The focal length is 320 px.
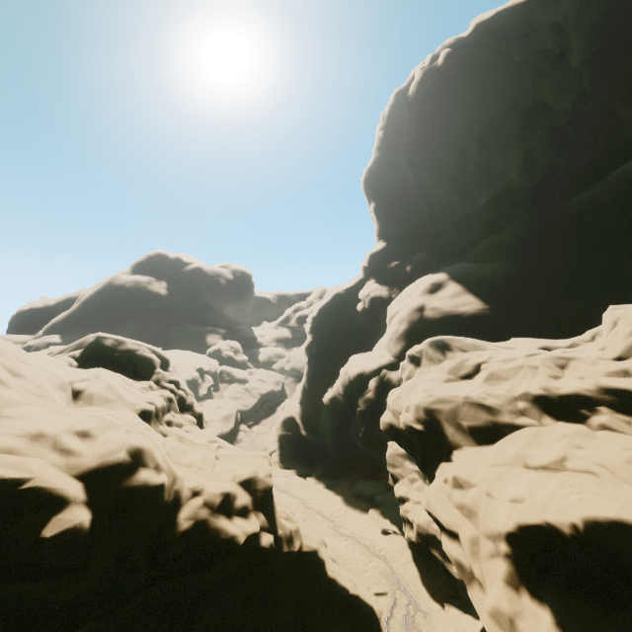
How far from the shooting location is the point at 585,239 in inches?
894

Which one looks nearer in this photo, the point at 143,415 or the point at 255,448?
the point at 143,415

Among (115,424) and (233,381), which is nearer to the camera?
(115,424)

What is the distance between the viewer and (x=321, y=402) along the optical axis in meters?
35.2

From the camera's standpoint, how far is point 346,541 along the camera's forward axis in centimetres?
1983

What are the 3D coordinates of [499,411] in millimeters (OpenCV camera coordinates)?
(6363, 3310, 10977)

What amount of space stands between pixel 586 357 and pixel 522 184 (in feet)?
87.4

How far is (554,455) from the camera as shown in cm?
869

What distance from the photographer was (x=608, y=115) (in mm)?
25594

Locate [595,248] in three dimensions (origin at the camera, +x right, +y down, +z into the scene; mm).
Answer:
(19380, -4683, 21875)

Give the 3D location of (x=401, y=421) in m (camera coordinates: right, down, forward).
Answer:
(3.45, 4.25, 12.77)

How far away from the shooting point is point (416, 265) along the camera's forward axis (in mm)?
32438

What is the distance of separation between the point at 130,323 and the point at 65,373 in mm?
69944

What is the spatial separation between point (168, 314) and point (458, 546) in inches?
3229

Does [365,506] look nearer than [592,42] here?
Yes

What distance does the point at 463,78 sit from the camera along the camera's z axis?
1173 inches

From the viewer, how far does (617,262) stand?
20.4 meters

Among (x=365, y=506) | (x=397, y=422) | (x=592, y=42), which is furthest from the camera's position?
(x=592, y=42)

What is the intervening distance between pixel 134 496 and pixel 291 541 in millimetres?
6244

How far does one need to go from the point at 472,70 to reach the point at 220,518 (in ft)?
128

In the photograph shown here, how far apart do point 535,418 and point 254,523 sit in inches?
372

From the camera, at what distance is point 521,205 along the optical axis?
29.5 m

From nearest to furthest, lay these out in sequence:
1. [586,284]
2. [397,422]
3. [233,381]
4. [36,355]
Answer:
[36,355] < [397,422] < [586,284] < [233,381]
